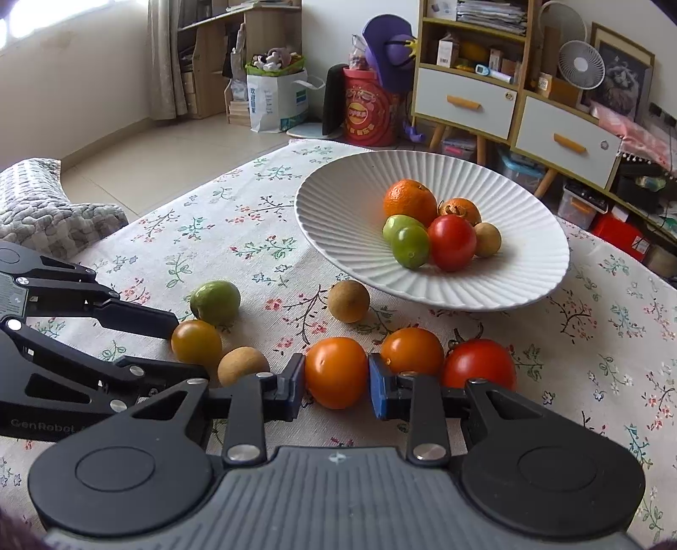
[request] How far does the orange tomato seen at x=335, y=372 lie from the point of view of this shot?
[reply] Looks like 0.13m.
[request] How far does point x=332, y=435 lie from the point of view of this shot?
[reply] Looks like 0.14m.
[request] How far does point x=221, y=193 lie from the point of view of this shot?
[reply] Looks like 0.31m.
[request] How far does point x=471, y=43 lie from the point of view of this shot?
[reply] Looks like 0.81m.
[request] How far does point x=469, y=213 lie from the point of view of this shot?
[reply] Looks like 0.21m.
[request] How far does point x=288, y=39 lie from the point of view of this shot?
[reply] Looks like 1.34m.
